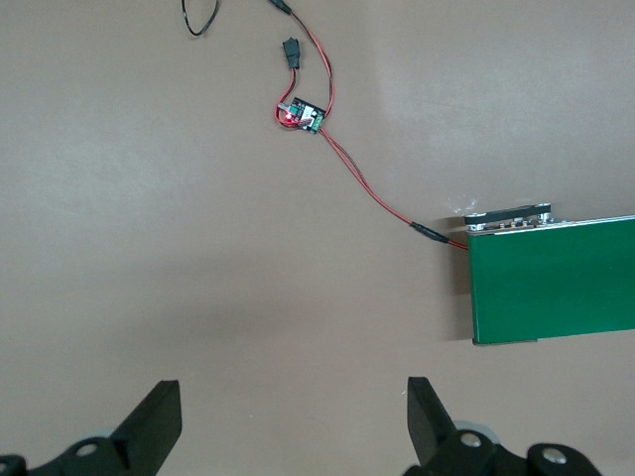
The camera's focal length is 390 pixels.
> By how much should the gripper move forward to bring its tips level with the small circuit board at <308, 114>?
Approximately 39.1 centimeters.
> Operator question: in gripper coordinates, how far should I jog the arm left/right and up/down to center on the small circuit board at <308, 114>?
Left: 0.8 centimeters; up: 20.7 centimeters.
